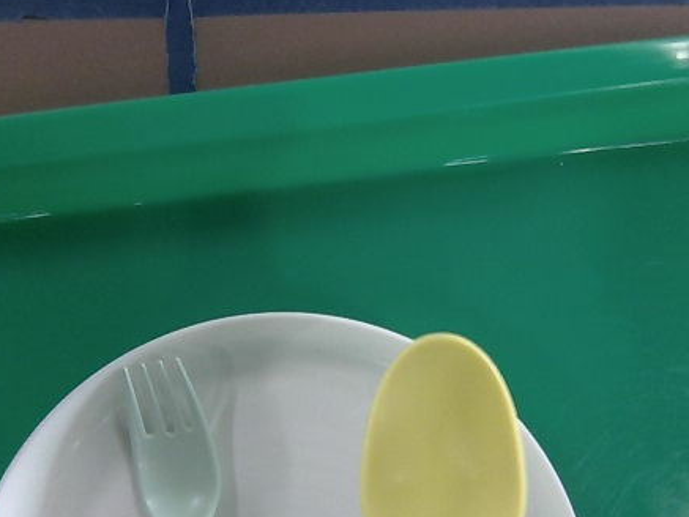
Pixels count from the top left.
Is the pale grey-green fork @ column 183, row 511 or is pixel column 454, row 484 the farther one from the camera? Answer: pale grey-green fork @ column 183, row 511
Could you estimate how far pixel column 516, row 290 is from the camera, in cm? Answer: 24.1
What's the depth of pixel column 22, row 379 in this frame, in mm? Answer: 241
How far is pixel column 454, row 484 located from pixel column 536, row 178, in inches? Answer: 5.0
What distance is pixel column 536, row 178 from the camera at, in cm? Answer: 24.3
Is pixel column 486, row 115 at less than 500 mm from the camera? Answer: yes
